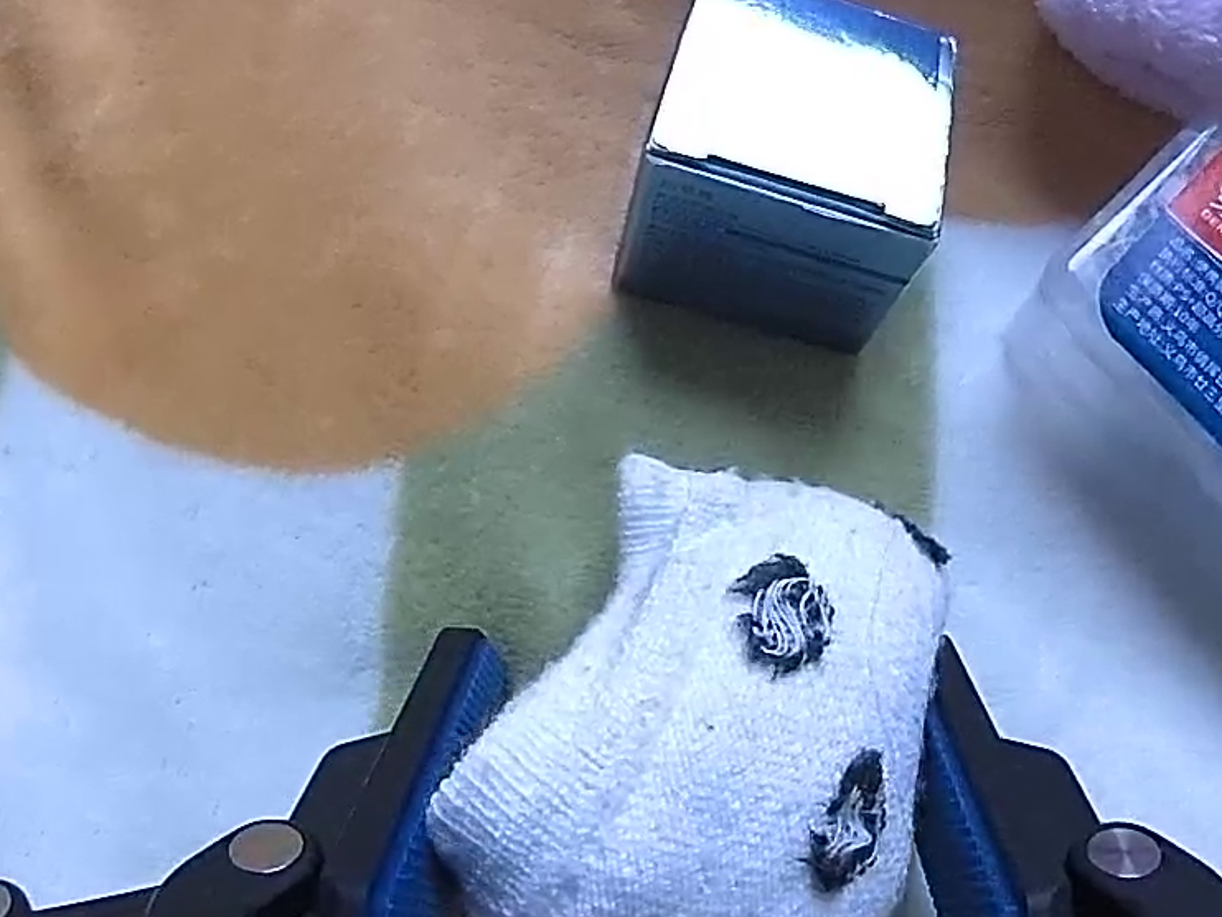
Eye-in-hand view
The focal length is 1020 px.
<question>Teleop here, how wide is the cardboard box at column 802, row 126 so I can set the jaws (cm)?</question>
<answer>3.7 centimetres</answer>
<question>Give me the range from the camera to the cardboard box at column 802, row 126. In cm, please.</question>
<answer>12.1 centimetres</answer>
